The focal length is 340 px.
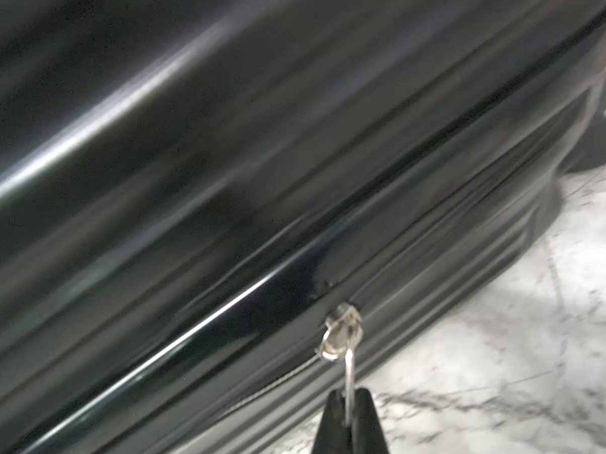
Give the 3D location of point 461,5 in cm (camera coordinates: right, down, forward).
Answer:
(2.7, -3.5, 5.3)

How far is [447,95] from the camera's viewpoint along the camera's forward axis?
0.206ft

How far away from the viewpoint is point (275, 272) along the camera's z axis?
0.081 metres

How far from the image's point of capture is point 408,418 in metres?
0.172

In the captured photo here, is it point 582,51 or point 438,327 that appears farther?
point 438,327

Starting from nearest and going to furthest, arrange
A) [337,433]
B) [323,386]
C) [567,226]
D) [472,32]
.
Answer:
1. [472,32]
2. [337,433]
3. [323,386]
4. [567,226]

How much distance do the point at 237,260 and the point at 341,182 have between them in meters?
0.028

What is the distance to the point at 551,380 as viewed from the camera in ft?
0.488

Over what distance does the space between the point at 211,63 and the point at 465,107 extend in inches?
1.94

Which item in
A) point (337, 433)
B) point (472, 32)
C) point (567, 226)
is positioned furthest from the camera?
point (567, 226)

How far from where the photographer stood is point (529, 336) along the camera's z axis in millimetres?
162

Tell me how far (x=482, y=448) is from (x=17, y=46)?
19.8 centimetres

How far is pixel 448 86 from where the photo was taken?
2.42 inches

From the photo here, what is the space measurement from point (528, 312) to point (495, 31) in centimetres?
16.0

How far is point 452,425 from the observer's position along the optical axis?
161 millimetres

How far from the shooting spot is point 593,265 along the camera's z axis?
0.533ft

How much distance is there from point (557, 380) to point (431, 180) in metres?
0.140

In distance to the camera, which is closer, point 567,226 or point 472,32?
point 472,32

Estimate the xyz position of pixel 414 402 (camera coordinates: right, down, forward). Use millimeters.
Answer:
(60, 86, 174)

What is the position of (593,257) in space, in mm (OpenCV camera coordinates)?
(159, 16, 164)

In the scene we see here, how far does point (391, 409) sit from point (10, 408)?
0.508 feet

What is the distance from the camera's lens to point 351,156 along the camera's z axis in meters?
0.066

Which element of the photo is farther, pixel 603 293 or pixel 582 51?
pixel 603 293
